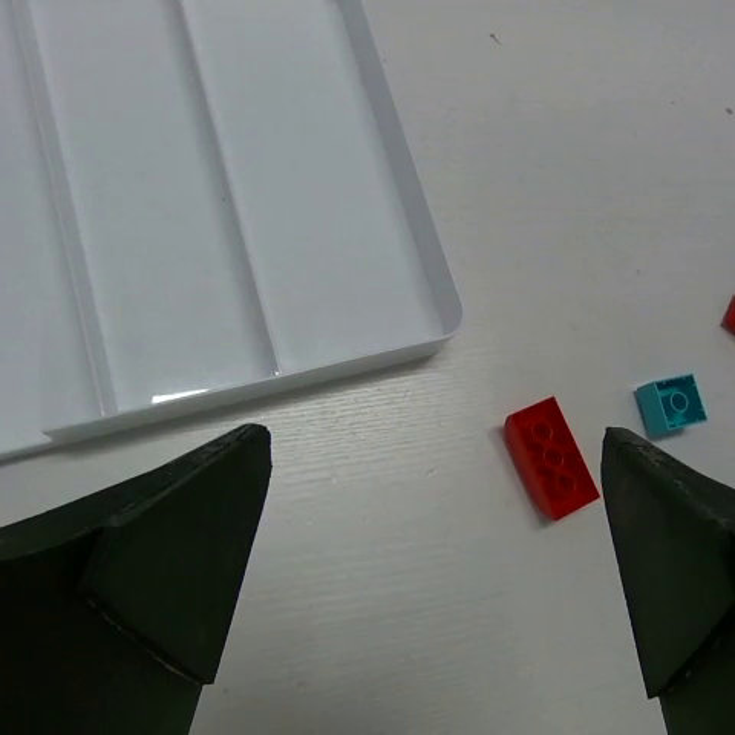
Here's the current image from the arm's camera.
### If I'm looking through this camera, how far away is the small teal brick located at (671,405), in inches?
approximately 14.6 in

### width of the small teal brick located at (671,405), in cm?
approximately 3.9 cm

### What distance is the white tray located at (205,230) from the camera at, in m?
approximately 0.333 m

